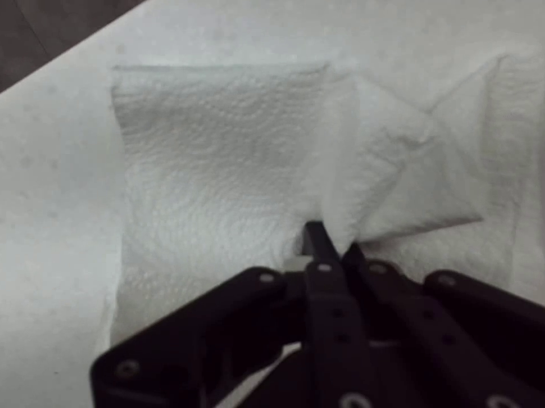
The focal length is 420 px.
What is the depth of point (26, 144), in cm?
17.6
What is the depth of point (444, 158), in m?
0.155
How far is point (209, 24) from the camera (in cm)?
14.5
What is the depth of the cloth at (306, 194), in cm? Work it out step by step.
True size: about 16.4 cm
Edges: (125, 205), (538, 180)
Size in the image = sqrt((538 - 125)^2 + (205 - 180)^2) = 414 px
Depth = focal length * true size / size in the image = 420 * 16.4 / 414 = 16.6 cm
